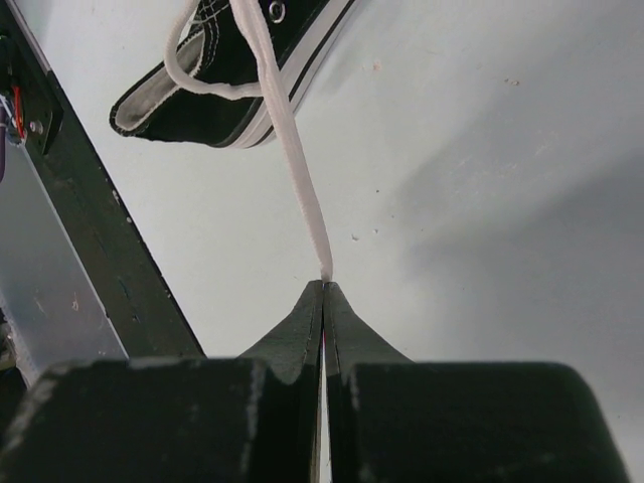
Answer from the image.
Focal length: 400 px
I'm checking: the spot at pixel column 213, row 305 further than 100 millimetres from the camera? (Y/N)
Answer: Y
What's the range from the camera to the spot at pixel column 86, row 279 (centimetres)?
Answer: About 42.1 centimetres
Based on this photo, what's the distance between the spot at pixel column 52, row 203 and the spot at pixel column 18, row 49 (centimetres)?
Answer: About 15.4 centimetres
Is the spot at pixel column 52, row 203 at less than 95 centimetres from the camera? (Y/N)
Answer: Y
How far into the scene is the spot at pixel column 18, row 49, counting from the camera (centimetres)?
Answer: About 38.6 centimetres
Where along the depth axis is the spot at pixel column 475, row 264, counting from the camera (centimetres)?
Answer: About 17.0 centimetres
